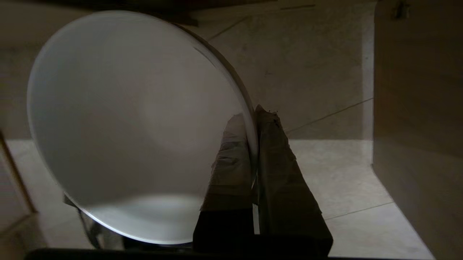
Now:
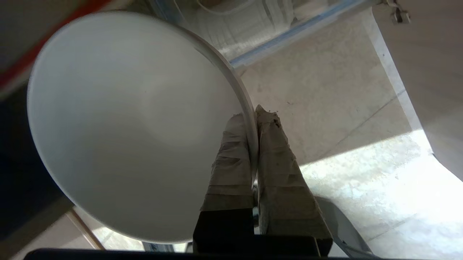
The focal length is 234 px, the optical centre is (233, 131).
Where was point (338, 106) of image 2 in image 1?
[310, 92]
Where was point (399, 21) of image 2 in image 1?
[398, 16]
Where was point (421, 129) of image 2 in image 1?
[371, 140]
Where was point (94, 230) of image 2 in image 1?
[9, 140]
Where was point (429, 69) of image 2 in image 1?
[404, 71]
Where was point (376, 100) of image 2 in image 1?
[344, 99]
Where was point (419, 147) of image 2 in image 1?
[362, 156]
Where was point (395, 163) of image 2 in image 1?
[338, 164]
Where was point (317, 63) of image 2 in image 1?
[307, 43]
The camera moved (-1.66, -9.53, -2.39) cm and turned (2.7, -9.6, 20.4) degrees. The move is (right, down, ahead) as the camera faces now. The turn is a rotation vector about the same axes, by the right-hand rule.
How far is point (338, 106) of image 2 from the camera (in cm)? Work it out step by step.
Same point in image 1: (310, 92)
Lens distortion: small
With the camera's turn undone = (310, 92) rotated by (-2.7, 9.6, -20.4) degrees = (336, 68)
Shift in y = 68 - 106 = -38 px
Pixels from centre = 68 - 131 = -63 px
Depth = (focal length * move down - pixels from centre * move ahead) / shift = (234 * (-9.53) - (-63) * (-2.39)) / (-38) = (-2230.02 - 150.57) / (-38) = -2380.59 / (-38) = 62.6 cm
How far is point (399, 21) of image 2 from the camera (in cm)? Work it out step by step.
Same point in image 1: (398, 16)
Lens distortion: small
With the camera's turn undone = (398, 16) rotated by (-2.7, 9.6, -20.4) degrees = (401, -46)
Shift in y = -46 - 21 = -67 px
Pixels from centre = -46 - 131 = -177 px
Depth = (focal length * move down - pixels from centre * move ahead) / shift = (234 * (-9.53) - (-177) * (-2.39)) / (-67) = (-2230.02 - 423.03) / (-67) = -2653.05 / (-67) = 39.6 cm
